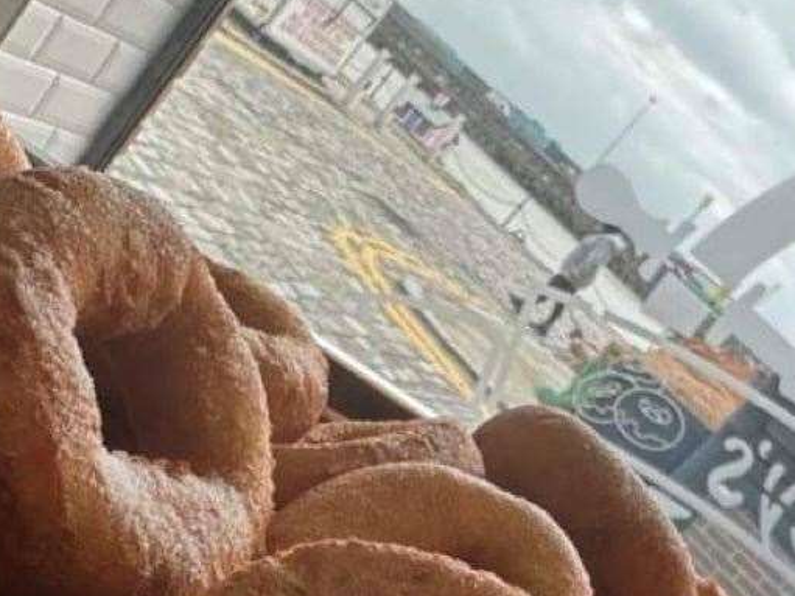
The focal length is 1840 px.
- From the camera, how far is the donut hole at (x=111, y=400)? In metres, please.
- 0.325 m.
